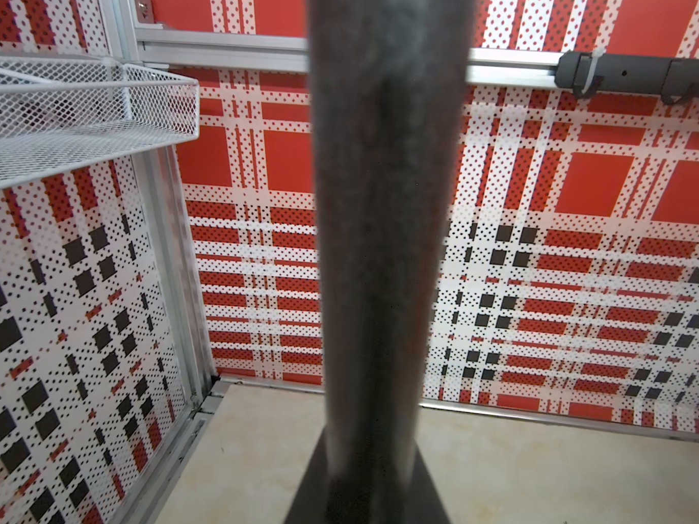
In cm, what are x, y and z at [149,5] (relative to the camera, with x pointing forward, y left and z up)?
(35.8, 20.8, 25.1)

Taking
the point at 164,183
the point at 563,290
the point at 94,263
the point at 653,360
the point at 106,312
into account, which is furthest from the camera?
the point at 653,360

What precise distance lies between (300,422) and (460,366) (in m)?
0.26

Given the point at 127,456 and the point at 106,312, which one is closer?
the point at 106,312

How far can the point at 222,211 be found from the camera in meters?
0.47

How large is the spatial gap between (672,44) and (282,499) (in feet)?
2.03

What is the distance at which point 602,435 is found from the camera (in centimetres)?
50.3

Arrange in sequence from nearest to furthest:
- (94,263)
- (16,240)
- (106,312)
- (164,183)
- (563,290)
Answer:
(16,240) < (94,263) < (106,312) < (164,183) < (563,290)

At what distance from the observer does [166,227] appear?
45.2 centimetres

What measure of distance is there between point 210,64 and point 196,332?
359 millimetres

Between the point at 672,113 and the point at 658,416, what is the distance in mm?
449

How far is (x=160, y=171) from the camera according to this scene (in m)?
0.43

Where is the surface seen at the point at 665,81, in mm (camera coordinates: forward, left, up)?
(299, -292, 156)

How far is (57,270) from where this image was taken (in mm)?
341

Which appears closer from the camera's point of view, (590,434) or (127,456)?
(127,456)

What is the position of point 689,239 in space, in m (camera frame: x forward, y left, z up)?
(0.408, -0.422, 0.026)

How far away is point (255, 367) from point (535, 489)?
438 mm

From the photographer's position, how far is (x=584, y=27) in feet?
1.05

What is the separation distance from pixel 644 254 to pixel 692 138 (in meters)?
0.14

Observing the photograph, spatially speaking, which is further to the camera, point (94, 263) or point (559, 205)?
point (559, 205)

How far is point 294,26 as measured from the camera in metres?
0.35

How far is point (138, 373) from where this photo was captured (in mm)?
471

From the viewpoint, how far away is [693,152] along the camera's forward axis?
1.182ft
